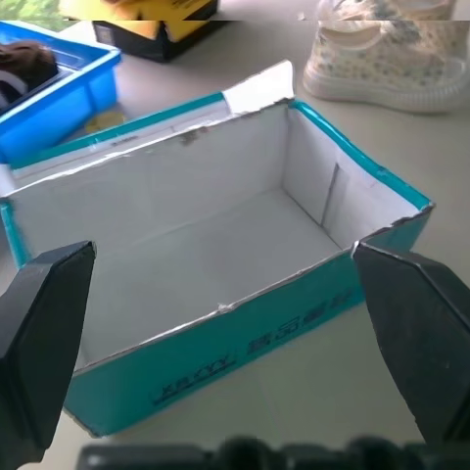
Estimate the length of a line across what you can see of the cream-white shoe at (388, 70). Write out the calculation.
Actual span ≈ 7.4 cm
Edges: (383, 105), (395, 26)
Span in pixels = √((395 − 383)² + (105 − 26)²) = 80 px
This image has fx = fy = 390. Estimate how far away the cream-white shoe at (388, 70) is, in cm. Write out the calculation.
Depth = focal length × actual span / span in pixels = 390 × 7.4 / 80 = 36.1 cm
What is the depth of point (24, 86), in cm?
39.5
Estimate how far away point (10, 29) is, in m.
0.485
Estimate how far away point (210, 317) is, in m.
0.163
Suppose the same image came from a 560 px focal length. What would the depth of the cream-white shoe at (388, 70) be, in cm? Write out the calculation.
Depth = focal length × actual span / span in pixels = 560 × 7.4 / 80 = 51.8 cm
